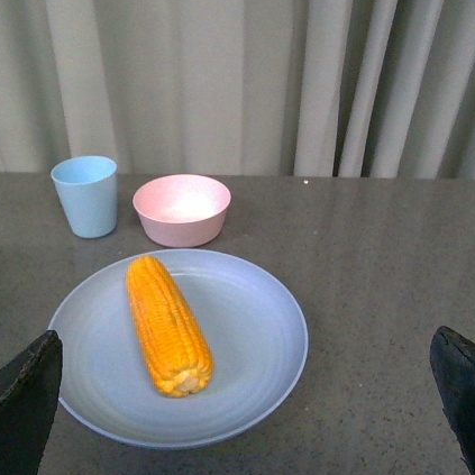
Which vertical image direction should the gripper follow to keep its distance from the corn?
up

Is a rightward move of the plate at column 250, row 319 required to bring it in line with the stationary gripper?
no

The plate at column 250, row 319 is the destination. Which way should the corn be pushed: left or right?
right

